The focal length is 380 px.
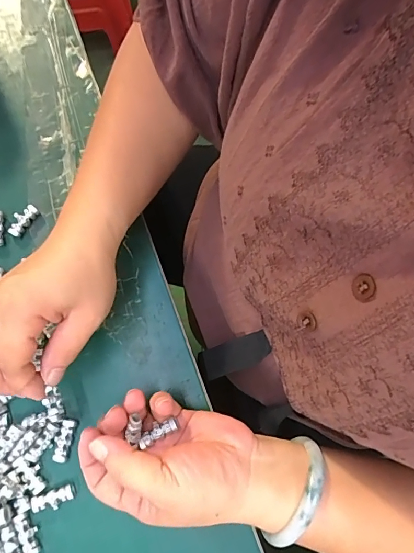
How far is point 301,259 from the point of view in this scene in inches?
8.64

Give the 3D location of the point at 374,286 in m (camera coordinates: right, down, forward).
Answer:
(0.085, 0.005, 0.192)

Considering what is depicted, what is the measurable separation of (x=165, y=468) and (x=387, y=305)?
0.153 meters

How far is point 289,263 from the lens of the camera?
0.738 ft

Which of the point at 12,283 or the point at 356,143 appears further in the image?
the point at 12,283

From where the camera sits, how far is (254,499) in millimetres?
224

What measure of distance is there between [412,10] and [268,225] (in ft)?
0.376

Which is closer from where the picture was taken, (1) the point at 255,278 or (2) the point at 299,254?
(2) the point at 299,254

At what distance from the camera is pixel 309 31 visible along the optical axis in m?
0.190

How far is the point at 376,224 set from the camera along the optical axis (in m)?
0.178

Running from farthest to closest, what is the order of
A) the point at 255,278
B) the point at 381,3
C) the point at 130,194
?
the point at 130,194
the point at 255,278
the point at 381,3

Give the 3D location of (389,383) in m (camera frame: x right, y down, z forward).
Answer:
(0.091, 0.053, 0.187)

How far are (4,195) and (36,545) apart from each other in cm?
27.8

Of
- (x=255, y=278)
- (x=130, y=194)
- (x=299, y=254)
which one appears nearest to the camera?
(x=299, y=254)

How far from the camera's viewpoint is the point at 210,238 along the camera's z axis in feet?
1.159

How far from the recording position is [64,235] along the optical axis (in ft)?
0.867

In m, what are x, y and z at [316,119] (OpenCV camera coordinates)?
(0.055, -0.079, 0.194)

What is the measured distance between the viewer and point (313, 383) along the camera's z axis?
23.4cm

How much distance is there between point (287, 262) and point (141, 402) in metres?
0.133

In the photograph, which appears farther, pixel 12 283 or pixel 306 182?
pixel 12 283

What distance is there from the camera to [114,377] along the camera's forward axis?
0.998 feet

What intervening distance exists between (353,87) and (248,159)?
0.227 ft

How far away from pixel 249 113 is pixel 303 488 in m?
0.230
